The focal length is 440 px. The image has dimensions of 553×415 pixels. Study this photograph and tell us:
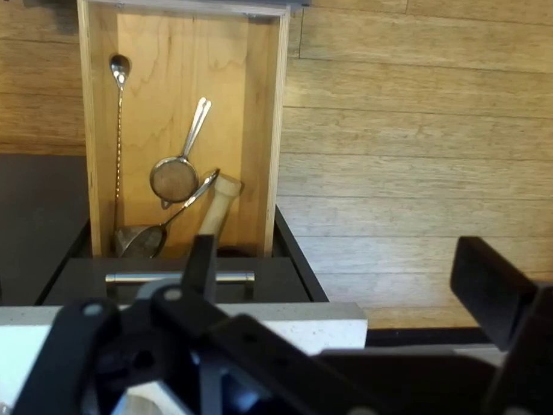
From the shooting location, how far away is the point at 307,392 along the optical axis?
7.6 cm

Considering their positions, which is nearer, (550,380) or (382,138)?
(550,380)

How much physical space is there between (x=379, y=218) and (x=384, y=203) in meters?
0.054

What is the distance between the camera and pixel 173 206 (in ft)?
2.345

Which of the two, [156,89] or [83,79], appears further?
[156,89]

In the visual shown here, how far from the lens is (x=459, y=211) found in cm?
152.8

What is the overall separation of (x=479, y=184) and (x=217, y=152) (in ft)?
3.631

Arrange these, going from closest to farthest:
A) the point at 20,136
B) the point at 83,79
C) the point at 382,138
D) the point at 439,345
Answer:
the point at 83,79, the point at 20,136, the point at 382,138, the point at 439,345

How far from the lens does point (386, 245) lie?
1.527m

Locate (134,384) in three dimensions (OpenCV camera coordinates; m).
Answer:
(-0.037, 0.046, 0.113)

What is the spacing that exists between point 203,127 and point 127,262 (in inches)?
9.54

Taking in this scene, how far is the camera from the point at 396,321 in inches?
64.71

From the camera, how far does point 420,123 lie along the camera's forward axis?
54.96 inches

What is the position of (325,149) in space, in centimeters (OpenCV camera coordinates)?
(15.0, -17.9, 137.3)

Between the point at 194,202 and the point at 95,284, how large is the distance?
231 millimetres

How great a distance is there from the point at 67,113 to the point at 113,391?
1.258 meters

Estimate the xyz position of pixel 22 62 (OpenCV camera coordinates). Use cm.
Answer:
(-67.9, -38.6, 114.2)

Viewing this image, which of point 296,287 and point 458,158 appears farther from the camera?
point 458,158

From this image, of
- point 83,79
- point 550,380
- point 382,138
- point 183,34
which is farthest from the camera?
point 382,138

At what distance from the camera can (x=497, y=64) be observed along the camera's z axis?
1.377 metres

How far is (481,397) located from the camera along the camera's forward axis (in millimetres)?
87

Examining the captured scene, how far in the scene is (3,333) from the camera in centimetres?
41.9

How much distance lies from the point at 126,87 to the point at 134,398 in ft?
1.421
